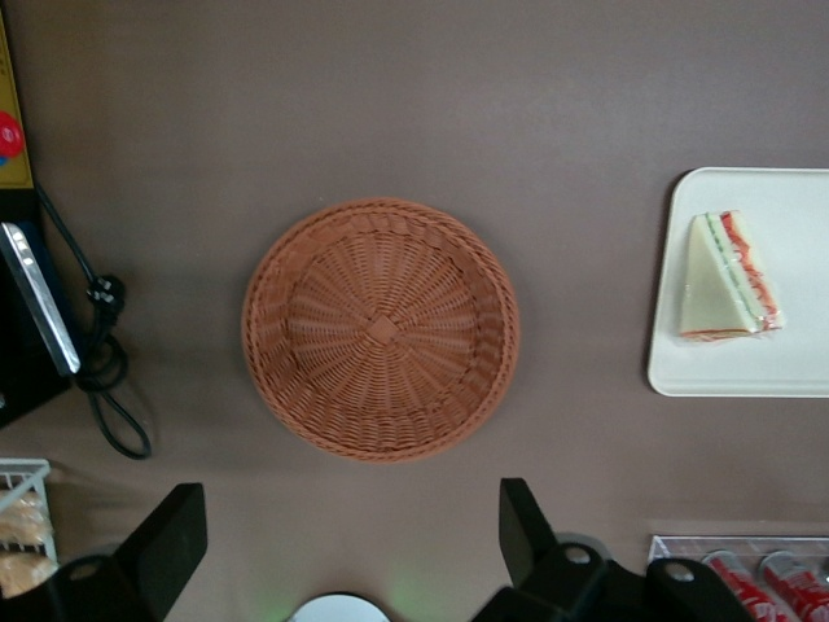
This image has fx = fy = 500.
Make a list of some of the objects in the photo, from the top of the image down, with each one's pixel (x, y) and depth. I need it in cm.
- white rectangular tray: [786, 211]; 56.0 cm
- wrapped triangle sandwich: [728, 293]; 55.0 cm
- round wicker basket: [374, 329]; 58.3 cm
- black power cable: [104, 366]; 58.9 cm
- packaged bread: [26, 521]; 61.5 cm
- red soda can: [795, 583]; 61.7 cm

